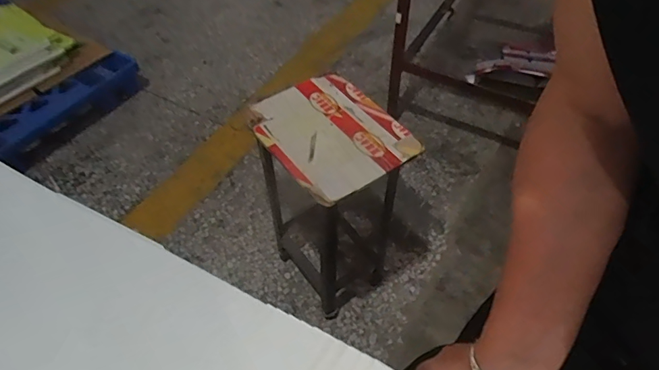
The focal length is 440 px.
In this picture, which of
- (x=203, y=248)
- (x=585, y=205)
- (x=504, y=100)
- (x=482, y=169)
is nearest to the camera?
(x=585, y=205)

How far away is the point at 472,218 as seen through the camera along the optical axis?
4.351ft

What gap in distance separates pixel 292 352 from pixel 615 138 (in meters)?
0.32

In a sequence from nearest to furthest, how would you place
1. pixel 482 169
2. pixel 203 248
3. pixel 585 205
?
pixel 585 205, pixel 203 248, pixel 482 169

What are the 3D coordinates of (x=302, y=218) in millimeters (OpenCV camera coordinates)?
(-73, 91, 1210)

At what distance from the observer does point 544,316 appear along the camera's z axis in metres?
0.33

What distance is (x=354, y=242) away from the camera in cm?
127.3

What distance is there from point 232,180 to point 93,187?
448mm

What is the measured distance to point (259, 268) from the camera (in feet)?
4.06

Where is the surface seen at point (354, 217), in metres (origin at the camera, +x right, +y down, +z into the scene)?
(0.074, 0.094, 1.300)

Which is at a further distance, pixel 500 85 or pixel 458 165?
pixel 500 85

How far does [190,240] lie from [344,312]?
495 millimetres

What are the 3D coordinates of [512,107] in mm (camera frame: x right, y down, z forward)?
(657, -281, 1592)

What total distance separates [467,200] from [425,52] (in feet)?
2.34

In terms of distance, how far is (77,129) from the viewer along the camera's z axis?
1.72m

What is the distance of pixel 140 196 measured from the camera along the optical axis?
1393 millimetres

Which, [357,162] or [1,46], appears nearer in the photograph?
[357,162]

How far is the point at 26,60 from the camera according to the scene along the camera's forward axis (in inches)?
61.88

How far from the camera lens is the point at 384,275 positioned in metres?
1.22

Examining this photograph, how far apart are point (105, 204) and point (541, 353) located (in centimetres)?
134.0

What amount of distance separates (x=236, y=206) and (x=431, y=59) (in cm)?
100.2

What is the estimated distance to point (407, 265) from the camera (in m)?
1.24

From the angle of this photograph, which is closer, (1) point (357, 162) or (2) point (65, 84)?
(1) point (357, 162)
